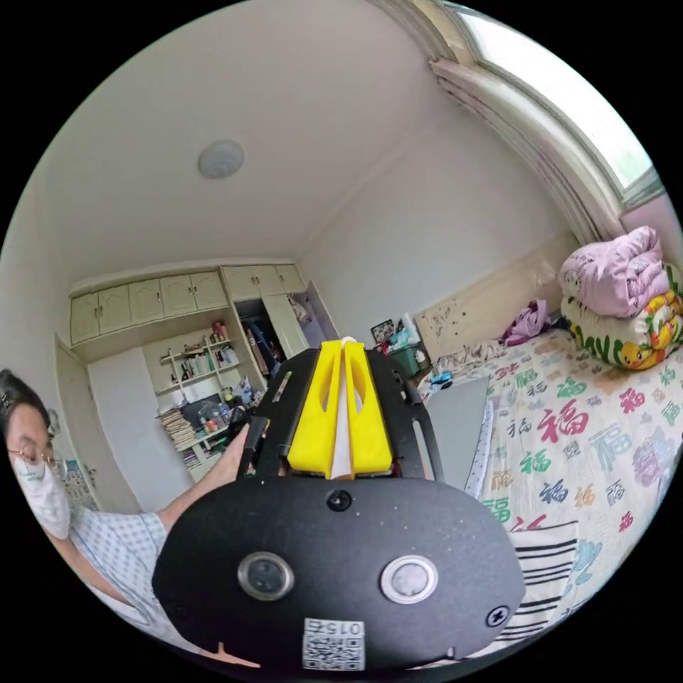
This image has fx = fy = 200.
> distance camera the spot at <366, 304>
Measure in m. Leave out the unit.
3.19
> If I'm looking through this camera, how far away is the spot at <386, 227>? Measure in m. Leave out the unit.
2.69
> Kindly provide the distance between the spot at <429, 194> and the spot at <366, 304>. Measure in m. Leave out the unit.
1.96
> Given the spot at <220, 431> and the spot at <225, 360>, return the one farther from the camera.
spot at <225, 360>
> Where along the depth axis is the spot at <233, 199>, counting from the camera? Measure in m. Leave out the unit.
1.96
